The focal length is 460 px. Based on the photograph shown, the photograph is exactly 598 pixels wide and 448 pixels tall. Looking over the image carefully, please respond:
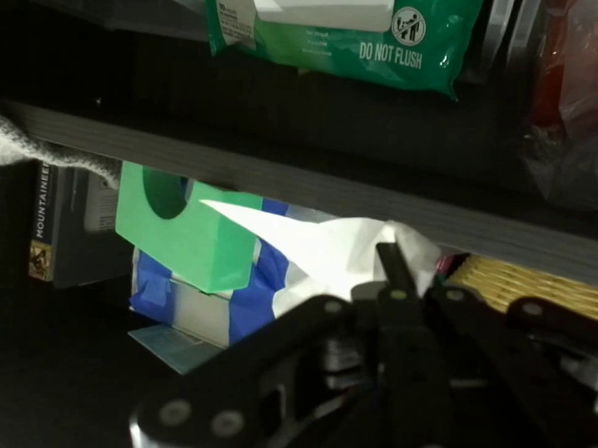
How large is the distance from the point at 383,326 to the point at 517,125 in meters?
0.355

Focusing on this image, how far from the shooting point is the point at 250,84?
66.9 cm

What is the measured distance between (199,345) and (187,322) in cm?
3.0

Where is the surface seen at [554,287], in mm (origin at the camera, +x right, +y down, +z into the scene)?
(153, 38, 267)

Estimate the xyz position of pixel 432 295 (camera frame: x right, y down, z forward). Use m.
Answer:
(0.038, 0.020, 0.128)

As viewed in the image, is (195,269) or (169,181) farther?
(169,181)

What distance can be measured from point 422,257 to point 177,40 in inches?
26.38

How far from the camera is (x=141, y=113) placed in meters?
0.762

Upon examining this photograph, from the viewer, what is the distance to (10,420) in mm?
533

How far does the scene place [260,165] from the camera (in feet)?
1.012

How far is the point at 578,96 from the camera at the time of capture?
1.129 ft

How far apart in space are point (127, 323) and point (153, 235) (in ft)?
1.515

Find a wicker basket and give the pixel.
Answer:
(592,310)

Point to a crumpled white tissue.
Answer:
(331,248)

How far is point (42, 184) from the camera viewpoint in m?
0.628

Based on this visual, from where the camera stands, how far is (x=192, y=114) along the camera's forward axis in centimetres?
72.1

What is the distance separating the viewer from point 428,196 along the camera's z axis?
283 millimetres

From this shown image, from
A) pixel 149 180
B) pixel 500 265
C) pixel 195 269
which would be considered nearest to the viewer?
pixel 500 265

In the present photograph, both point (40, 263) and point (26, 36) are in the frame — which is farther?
point (40, 263)
